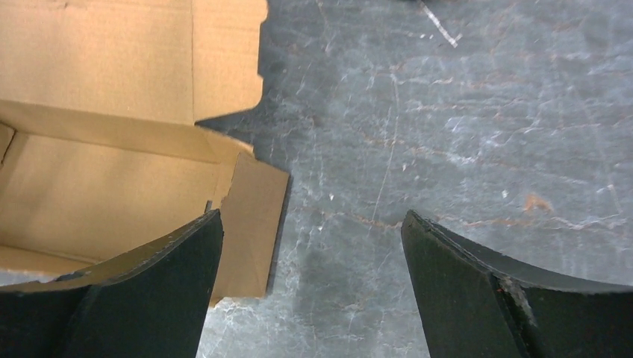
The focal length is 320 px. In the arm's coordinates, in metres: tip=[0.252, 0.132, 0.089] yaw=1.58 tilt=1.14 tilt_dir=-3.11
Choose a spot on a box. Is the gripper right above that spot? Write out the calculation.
Box: at (124, 68)
Spot straight below the gripper: (319, 232)
Gap right in the picture ≈ -0.113 m
Gap up in the picture ≈ 0.092 m
Picture right, in the arm's axes = (cos(yaw), sin(yaw)) = (cos(1.58), sin(1.58)) = (-0.009, 1.000)
Picture up, in the arm's axes = (-sin(yaw), cos(yaw)) = (-1.000, -0.009)
Move = gap right × picture right + gap up × picture up = -0.113 × (-0.009, 1.000) + 0.092 × (-1.000, -0.009) = (-0.091, -0.114) m
Goal = tip + move = (0.252, 0.132) + (-0.091, -0.114) = (0.161, 0.018) m
Distance to move = √((-0.091)² + (-0.114)²) = 0.146 m
Lined up (within 0.02 m)? 0.146 ≥ 0.02, so no
